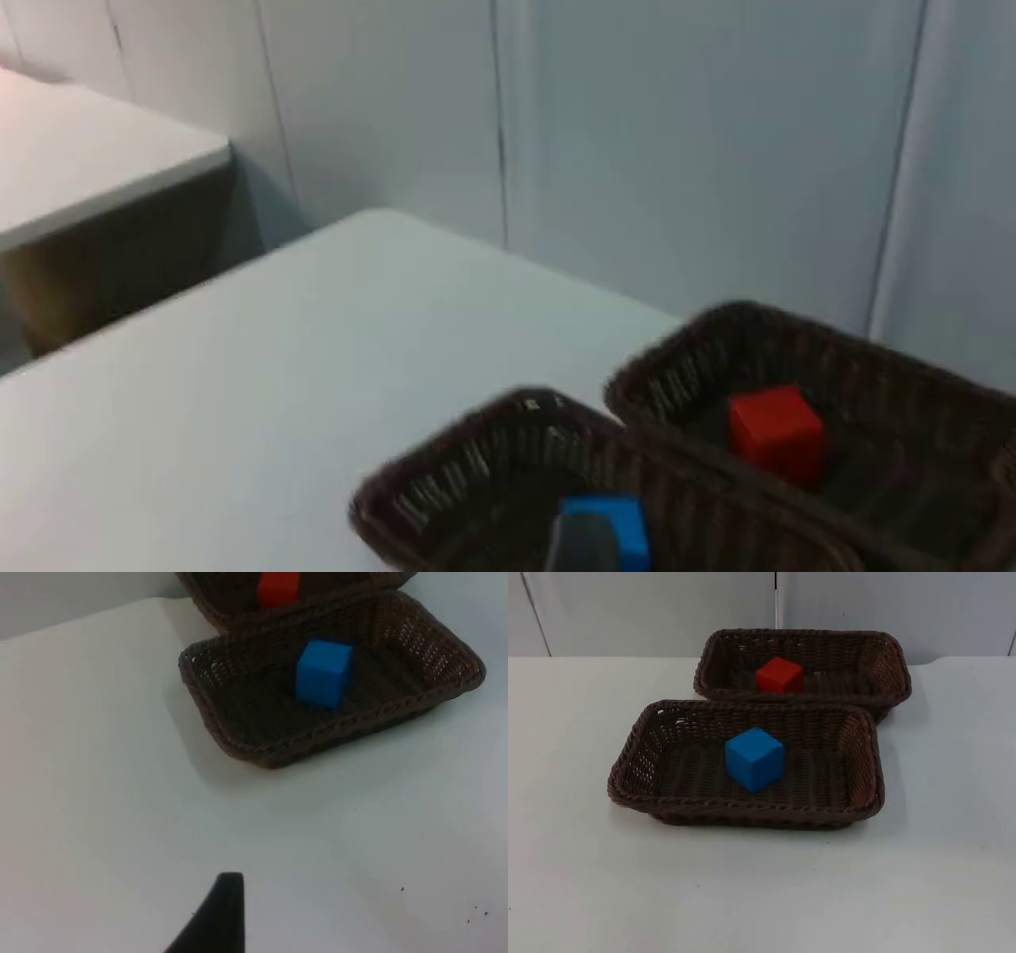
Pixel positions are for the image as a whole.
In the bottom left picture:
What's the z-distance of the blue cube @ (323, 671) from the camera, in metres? Approx. 0.516 m.
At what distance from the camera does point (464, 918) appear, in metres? Approx. 0.402 m.
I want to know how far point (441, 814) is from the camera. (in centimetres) Approx. 46.8 cm.
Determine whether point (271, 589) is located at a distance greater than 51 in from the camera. No.
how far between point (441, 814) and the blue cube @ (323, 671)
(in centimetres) Approx. 18.7 cm.
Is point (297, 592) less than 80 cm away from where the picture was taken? Yes.
